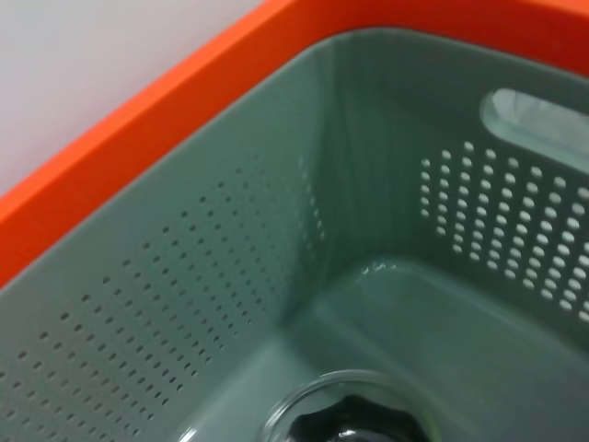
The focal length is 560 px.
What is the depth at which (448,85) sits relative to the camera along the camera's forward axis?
0.761 feet

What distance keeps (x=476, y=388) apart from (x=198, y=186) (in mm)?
191

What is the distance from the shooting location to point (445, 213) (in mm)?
309

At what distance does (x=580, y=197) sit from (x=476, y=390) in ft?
0.419

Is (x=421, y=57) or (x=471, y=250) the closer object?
(x=421, y=57)

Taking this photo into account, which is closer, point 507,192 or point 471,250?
point 507,192

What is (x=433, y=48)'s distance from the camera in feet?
0.732

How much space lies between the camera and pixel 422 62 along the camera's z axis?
23.2 centimetres

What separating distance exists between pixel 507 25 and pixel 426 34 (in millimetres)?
35

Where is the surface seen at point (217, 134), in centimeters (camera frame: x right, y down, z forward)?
(-2.9, -3.7, 23.0)

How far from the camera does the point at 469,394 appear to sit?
1.013ft

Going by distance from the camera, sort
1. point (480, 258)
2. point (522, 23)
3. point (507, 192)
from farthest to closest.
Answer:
point (480, 258)
point (507, 192)
point (522, 23)

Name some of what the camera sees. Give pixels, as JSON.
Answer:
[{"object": "glass teacup", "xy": [345, 415]}]

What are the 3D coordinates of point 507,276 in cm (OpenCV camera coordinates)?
(12.1, 2.9, 31.2)

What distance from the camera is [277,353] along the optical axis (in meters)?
0.347

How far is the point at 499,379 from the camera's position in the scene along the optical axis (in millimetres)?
310

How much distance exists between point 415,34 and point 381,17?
0.016 metres

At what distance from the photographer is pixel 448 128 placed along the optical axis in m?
0.254
